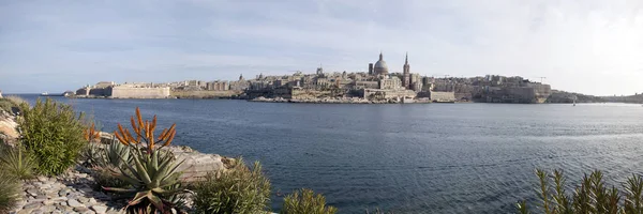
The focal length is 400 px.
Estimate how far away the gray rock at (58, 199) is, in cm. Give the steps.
Edges: (48, 201), (68, 198)
Physical span: about 24.8 cm
Span in the image = sqrt((68 - 48)^2 + (201 - 198)^2) = 20 px
Depth = focal length * physical span / span in the image = 400 * 24.8 / 20 = 496.0 cm
